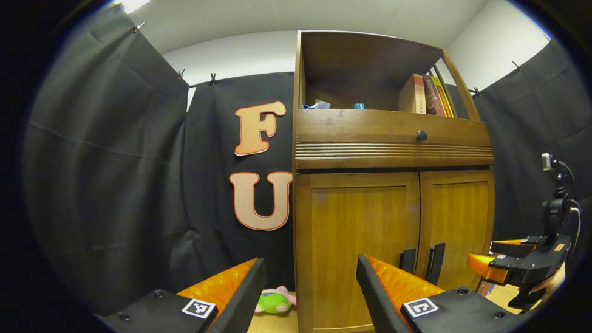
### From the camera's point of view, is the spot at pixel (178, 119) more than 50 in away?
No

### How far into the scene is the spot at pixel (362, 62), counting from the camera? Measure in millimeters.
Approx. 699 mm

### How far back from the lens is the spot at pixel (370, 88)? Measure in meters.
Approx. 0.81 m

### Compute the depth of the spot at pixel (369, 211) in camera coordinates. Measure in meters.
Approx. 0.38 m

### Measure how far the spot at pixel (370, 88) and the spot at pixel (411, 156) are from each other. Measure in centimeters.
Approx. 60 cm

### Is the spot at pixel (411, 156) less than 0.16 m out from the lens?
No

